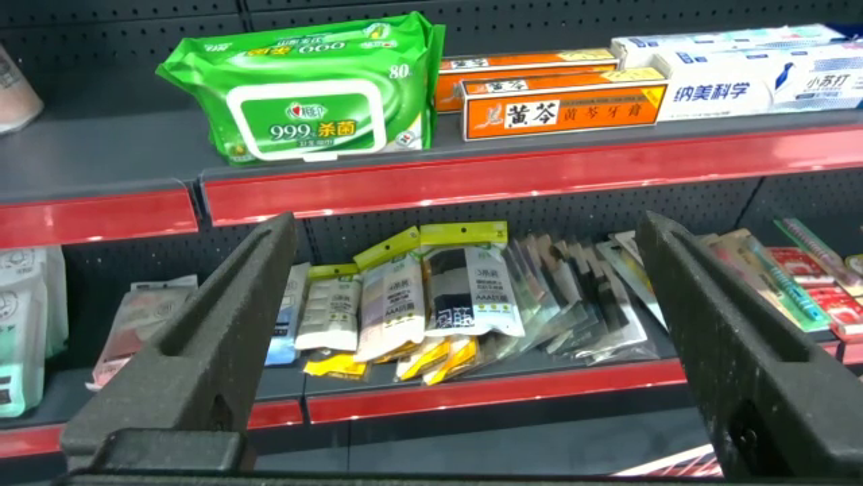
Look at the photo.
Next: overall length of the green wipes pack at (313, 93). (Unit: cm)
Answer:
18.5
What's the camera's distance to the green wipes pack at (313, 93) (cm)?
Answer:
33.5
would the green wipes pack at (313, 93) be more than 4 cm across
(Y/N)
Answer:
Y
